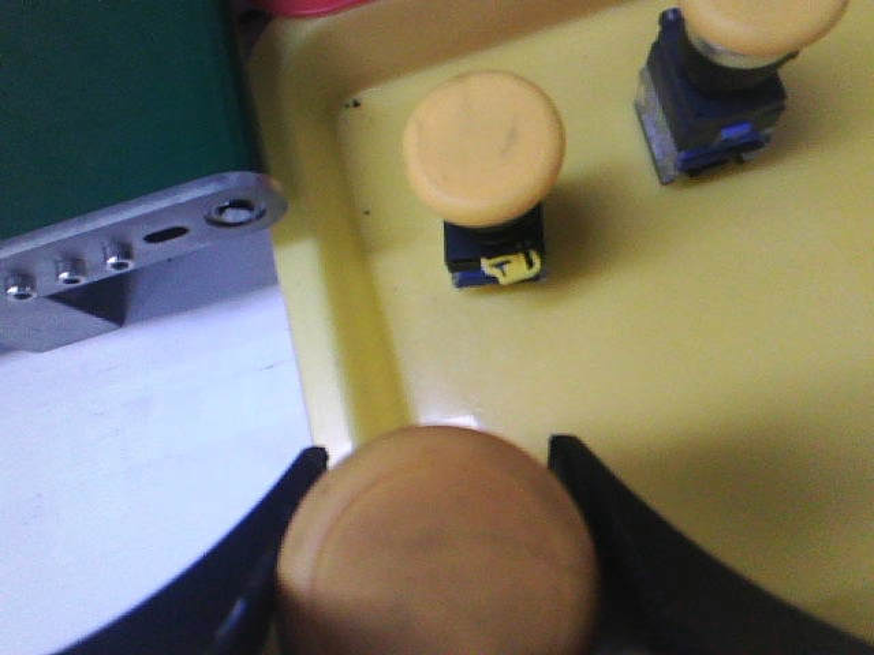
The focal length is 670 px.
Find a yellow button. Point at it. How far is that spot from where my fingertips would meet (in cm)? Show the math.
Where the fingertips would meet: pixel (449, 496), depth: about 11.7 cm
Yellow button: pixel (484, 137), depth: about 15.4 cm
Forward = object depth - fingertip depth = 15.4 - 11.7 = 3.7 cm
Right of the fingertips: about 0.9 cm
Down from the fingertips: about -7.2 cm
Total distance = sqrt(forward^2 + right^2 + down^2) = sqrt(3.7^2 + 0.9^2 + (-7.2)^2) = 8.1 cm
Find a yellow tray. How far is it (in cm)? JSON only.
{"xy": [693, 337], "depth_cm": 21.2}
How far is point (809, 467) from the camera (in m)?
0.200
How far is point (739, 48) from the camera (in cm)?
15.5
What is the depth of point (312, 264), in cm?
20.6
